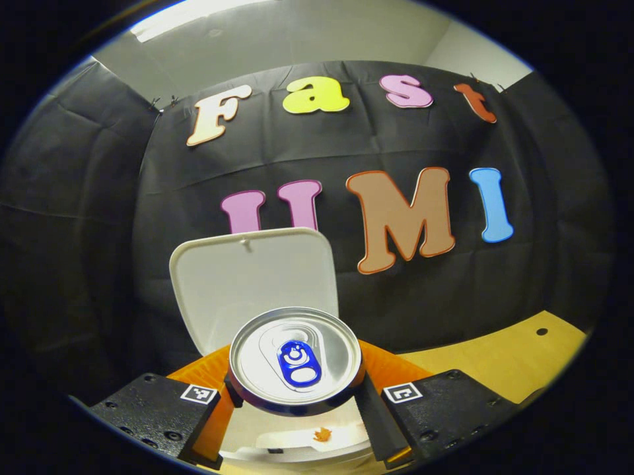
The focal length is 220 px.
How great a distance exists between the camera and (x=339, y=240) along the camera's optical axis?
561 mm

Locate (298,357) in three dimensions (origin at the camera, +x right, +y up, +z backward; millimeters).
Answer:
(-8, -69, -89)

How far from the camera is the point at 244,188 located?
1.896ft

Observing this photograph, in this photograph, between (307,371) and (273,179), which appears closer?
(307,371)

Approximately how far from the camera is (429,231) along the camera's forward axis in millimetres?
534

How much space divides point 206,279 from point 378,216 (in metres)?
0.45

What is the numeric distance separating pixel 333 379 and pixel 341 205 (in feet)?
1.66

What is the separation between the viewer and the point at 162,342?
549 millimetres

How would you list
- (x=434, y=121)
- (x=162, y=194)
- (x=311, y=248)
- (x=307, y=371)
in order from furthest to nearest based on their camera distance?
1. (x=162, y=194)
2. (x=434, y=121)
3. (x=311, y=248)
4. (x=307, y=371)

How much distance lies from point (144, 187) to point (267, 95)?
24.57 inches

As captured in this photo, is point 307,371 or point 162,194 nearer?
point 307,371

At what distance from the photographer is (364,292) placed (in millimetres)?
569

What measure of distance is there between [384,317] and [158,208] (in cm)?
87.1

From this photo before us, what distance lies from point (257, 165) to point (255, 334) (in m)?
0.58

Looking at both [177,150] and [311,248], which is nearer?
[311,248]

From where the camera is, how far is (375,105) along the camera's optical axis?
54.6 cm

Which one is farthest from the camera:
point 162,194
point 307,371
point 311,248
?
point 162,194

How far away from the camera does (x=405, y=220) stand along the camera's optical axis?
0.53 meters

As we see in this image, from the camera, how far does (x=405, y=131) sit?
52.8 centimetres

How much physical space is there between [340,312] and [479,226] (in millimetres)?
539

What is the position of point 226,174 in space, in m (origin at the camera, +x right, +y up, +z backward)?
(-0.282, 0.227, -0.585)

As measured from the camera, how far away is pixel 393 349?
57.2cm

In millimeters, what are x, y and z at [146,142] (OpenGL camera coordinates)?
(-728, 479, -586)
